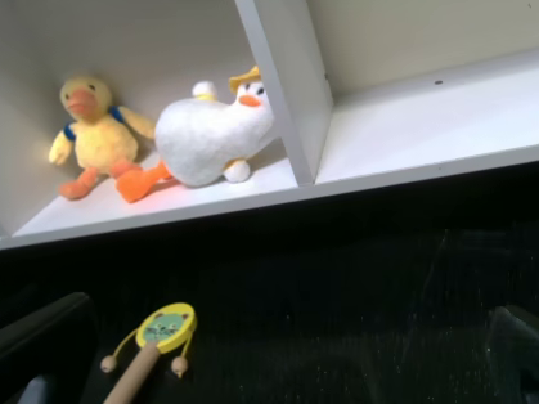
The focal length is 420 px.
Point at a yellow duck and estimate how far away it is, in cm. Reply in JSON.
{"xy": [98, 135], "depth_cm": 45.1}
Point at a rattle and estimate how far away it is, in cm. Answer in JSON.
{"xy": [166, 328], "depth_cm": 34.3}
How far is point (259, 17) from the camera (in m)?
0.266
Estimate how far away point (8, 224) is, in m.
0.410
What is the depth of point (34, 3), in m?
0.452
